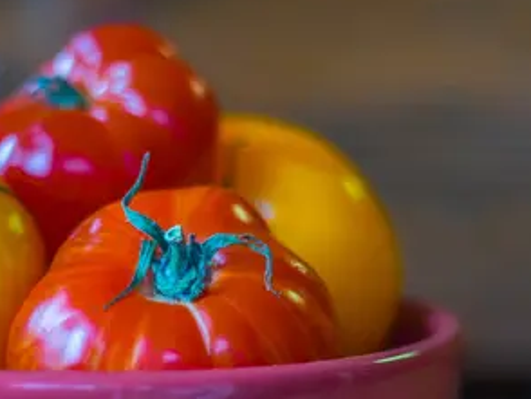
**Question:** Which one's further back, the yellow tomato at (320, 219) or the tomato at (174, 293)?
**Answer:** The yellow tomato.

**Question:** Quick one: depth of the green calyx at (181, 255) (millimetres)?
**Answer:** 449 mm.

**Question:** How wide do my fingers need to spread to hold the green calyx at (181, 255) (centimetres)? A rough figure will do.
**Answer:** 3 cm.

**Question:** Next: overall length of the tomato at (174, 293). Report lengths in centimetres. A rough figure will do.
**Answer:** 6 cm.

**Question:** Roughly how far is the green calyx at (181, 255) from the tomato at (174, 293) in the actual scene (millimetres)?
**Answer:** 8 mm.

